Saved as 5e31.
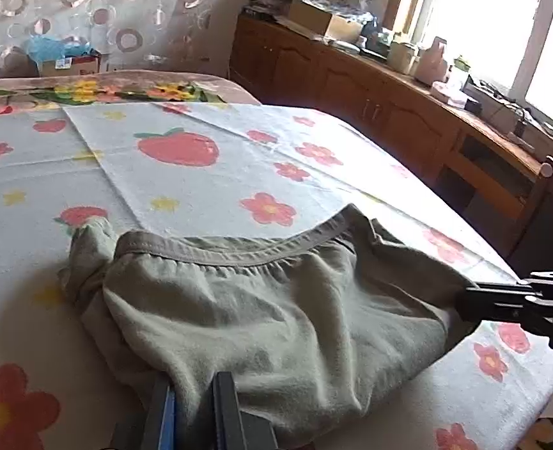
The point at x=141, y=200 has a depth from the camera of 0.3 m.
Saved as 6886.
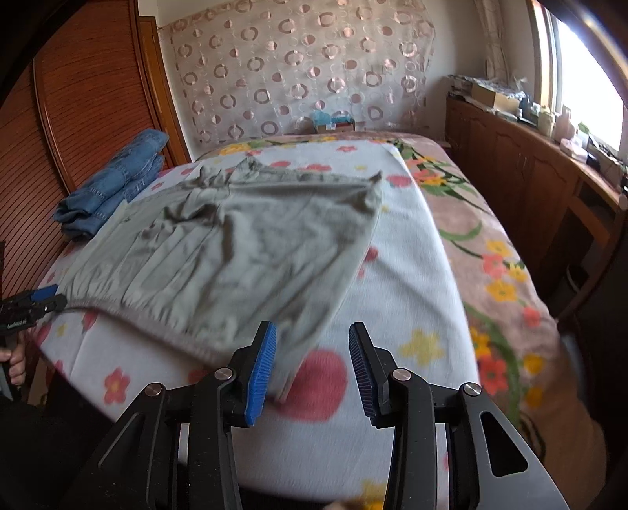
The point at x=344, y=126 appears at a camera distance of 1.7 m.
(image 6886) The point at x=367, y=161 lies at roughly 0.4 m from the camera.
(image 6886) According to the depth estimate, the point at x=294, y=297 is 0.2 m from the camera.
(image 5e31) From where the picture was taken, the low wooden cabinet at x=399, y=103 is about 1.5 m away.
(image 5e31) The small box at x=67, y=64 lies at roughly 1.6 m from the camera.
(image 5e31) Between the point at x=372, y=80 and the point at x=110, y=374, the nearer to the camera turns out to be the point at x=110, y=374.
